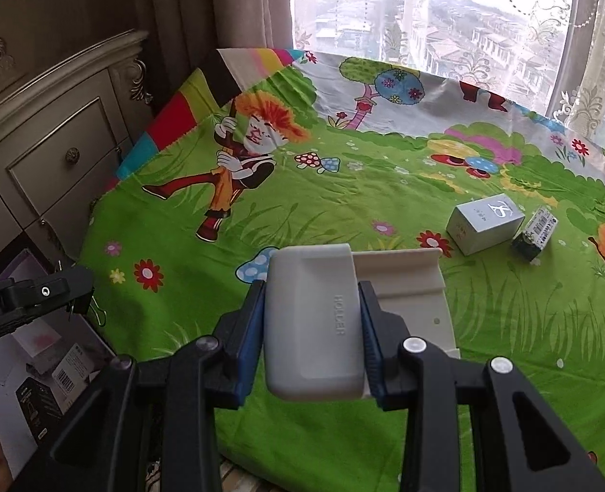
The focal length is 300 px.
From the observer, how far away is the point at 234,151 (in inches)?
15.25

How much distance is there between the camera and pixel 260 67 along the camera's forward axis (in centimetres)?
41.7

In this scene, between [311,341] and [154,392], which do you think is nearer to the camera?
[154,392]

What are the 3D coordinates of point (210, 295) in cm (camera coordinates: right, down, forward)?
(-8.2, 4.6, 25.7)

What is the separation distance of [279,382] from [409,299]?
0.073 meters

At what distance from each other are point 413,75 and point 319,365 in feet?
1.880

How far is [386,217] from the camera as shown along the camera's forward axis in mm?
317

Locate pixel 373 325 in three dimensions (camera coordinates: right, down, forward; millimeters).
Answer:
(23, 26, 92)

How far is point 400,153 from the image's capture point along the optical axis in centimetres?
39.9

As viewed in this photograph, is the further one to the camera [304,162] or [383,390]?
[304,162]

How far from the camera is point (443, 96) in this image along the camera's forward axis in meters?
0.458

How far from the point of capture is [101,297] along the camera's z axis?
9.28 inches

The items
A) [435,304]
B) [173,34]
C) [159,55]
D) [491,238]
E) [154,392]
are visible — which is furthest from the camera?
[159,55]

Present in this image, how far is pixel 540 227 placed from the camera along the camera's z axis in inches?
10.13

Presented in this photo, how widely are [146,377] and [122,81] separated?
1.791 ft

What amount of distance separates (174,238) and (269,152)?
0.190 metres

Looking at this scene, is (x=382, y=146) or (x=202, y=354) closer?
(x=202, y=354)

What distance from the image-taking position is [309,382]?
3.68 inches

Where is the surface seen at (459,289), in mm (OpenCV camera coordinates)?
(147, 45, 251)

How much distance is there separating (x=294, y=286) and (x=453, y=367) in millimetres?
62

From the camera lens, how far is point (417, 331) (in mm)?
127

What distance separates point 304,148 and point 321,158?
1.30 inches

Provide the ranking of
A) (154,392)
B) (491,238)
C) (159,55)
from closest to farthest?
(154,392) → (491,238) → (159,55)
